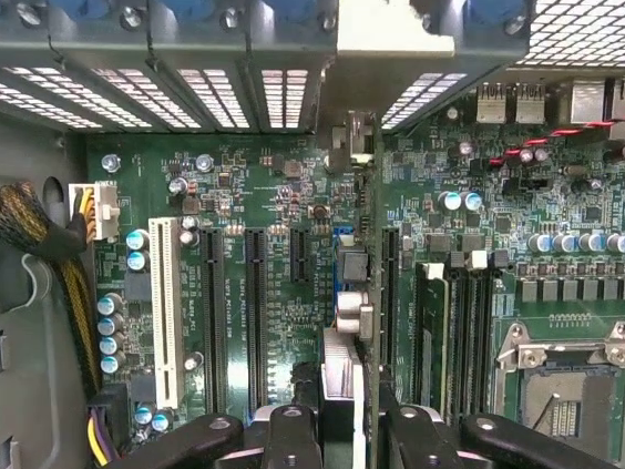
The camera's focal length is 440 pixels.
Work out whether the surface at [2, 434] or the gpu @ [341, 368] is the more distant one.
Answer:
surface at [2, 434]
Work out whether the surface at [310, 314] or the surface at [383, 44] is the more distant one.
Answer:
surface at [310, 314]
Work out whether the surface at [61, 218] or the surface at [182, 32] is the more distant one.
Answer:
surface at [61, 218]
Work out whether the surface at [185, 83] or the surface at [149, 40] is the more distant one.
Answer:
surface at [185, 83]
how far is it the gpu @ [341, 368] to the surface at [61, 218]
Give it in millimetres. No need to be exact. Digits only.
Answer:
141
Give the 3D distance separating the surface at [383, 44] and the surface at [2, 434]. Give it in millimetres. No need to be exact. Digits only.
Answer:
171
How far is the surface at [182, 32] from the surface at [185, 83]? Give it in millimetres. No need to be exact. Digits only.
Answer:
28
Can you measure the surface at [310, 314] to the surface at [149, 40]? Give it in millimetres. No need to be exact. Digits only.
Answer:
144
